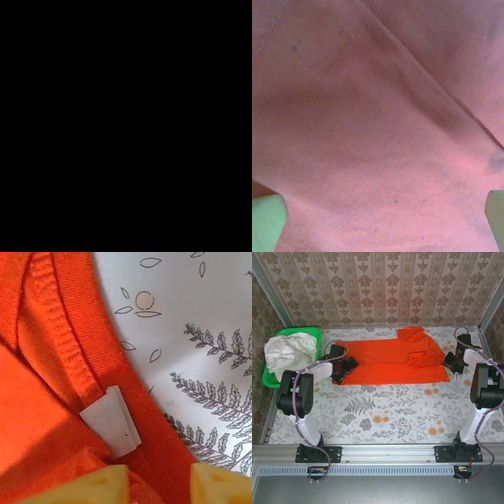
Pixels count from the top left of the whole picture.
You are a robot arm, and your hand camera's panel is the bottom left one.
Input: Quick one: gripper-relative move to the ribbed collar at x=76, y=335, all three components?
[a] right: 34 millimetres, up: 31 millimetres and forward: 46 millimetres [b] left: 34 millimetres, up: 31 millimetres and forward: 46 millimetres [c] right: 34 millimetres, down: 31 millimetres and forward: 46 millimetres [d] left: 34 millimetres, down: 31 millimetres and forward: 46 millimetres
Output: b
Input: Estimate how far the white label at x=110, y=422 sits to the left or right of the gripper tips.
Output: left: 20 millimetres
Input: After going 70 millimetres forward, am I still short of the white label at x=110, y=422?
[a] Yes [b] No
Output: b
